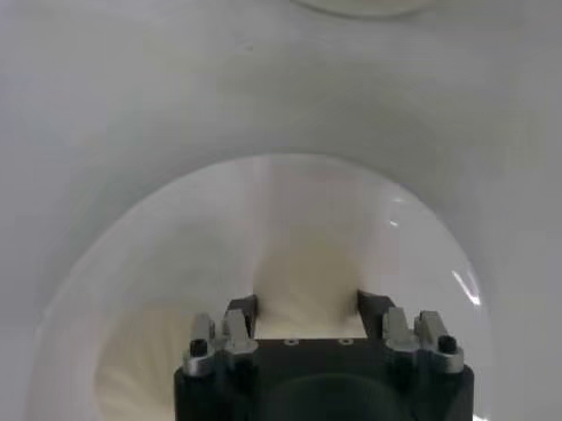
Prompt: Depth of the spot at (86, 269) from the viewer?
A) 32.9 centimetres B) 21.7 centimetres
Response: B)

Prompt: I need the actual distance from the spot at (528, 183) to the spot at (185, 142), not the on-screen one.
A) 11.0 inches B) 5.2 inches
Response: A)

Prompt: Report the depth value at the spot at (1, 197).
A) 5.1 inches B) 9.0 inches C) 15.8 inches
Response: B)

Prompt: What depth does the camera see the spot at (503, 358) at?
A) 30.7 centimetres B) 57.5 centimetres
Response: A)

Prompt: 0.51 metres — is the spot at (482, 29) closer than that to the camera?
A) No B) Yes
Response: B)

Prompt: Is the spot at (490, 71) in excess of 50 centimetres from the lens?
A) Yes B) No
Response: B)

